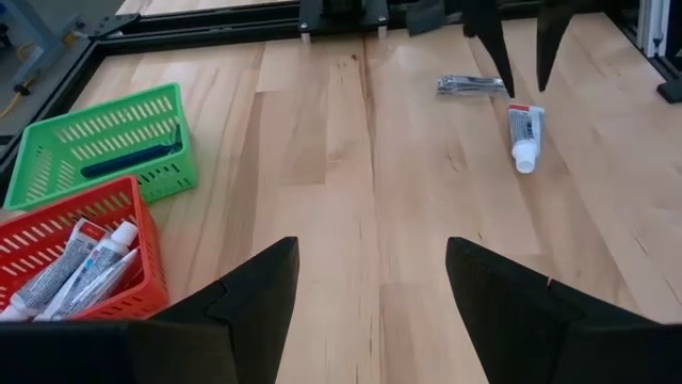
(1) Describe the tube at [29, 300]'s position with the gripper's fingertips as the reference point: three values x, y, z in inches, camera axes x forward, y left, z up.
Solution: [6.3, 10.2, -2.5]
